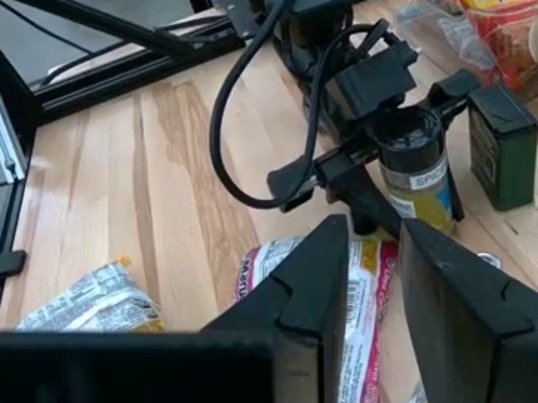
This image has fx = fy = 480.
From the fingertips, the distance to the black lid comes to 7.8 inches.
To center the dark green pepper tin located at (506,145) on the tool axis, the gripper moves 4.3 inches right and 2.1 inches down.
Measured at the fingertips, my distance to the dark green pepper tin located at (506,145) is 9.7 inches.
